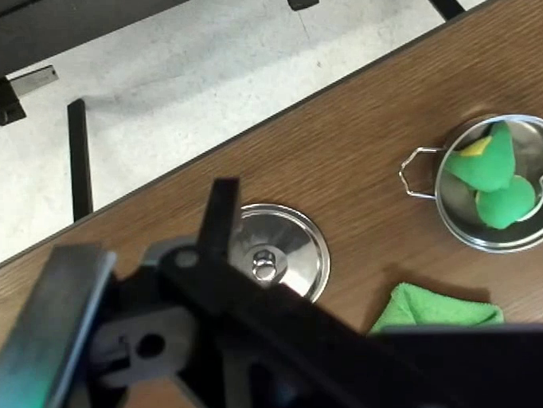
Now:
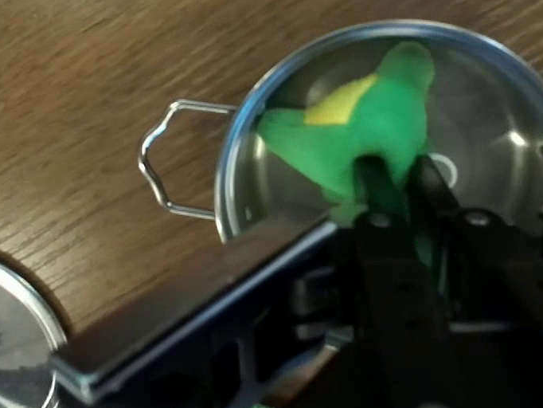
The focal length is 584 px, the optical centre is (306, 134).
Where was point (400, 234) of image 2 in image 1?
on the gripper
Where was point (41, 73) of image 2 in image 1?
[343, 127]
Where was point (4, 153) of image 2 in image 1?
[316, 162]
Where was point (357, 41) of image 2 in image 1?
[493, 124]
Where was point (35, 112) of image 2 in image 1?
[336, 144]
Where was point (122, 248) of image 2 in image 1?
[363, 210]
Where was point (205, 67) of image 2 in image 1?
[419, 129]
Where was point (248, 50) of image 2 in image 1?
[439, 123]
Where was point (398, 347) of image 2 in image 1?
on the gripper
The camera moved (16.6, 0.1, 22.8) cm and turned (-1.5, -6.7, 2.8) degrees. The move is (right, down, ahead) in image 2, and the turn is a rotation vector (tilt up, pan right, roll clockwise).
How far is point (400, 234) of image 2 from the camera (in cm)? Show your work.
In image 1: it moves with the camera, so can't triangulate
Depth ~ 12.0 cm
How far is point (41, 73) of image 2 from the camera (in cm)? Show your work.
In image 1: (343, 127)
Lens distortion: small
Corrected for the turn = (343, 127) rotated by (1.5, 6.7, -2.8) degrees = (412, 108)
Parallax in x = 412 - 41 = 371 px
Pixels from centre = 412 - 306 = 106 px
Depth = (focal length * move right - pixels from centre * move ahead) / parallax = (584 * 16.6 - 106 * 22.8) / 371 = (9694.4 - 2416.8) / 371 = 7277.6 / 371 = 19.6 cm
